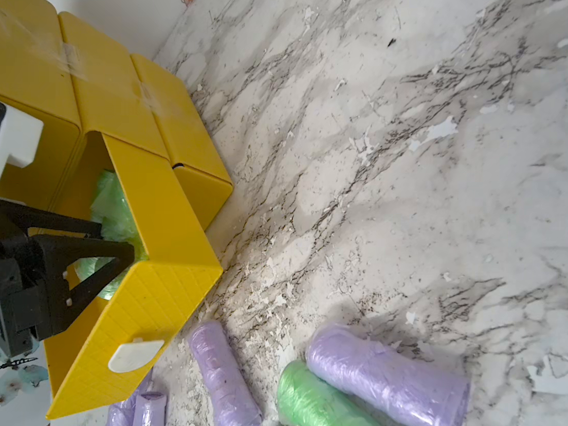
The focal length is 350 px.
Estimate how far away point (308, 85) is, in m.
0.324
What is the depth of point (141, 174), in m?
0.269
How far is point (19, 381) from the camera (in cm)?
72.5
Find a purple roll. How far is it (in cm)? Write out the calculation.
Location: (414, 391)
Edge pixels: (307, 348), (464, 415)
Size in pixels = √((464 − 307)² + (415 − 348)²) = 171 px
True size ≈ 10.3 cm
Distance from the camera = focal length × true size / size in pixels = 350 × 10.3 / 171 = 21.1 cm
